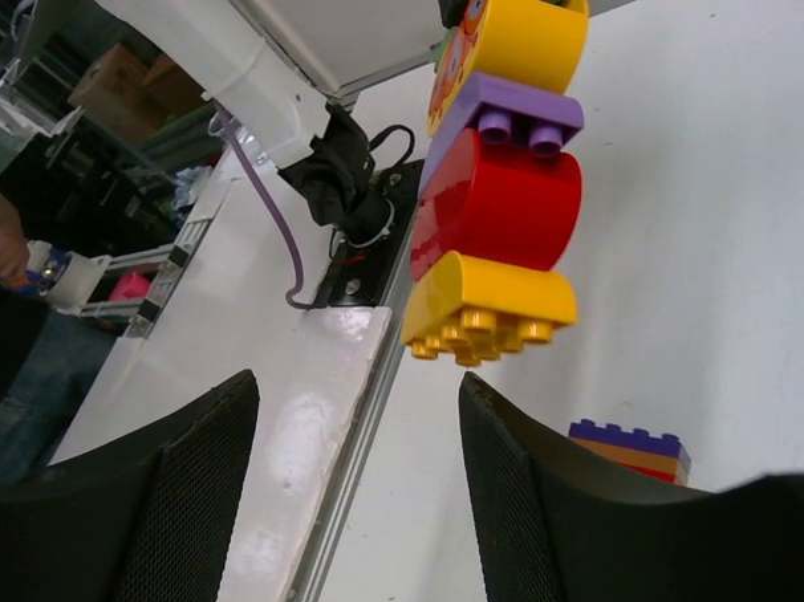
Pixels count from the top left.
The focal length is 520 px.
Trimming a strip off just one side edge, which side, right or left, would you crop to cut out the purple brick at pixel <640, 440> but keep the yellow plastic brick at pixel <475, 310>? Answer: right
Moving at the same steady speed straight from the camera, which could the gripper reach first, the purple brick at pixel <640, 440> or the yellow plastic brick at pixel <475, 310>? Answer: the yellow plastic brick
A robot reported the purple brick at pixel <640, 440> as the less distant object compared with the yellow plastic brick at pixel <475, 310>. Was that report accurate? Answer: no
If a laser pointer's dot moved from the yellow plastic brick at pixel <475, 310> to the purple brick at pixel <640, 440> on a screen displaying this picture, would it travel left or right? Answer: right
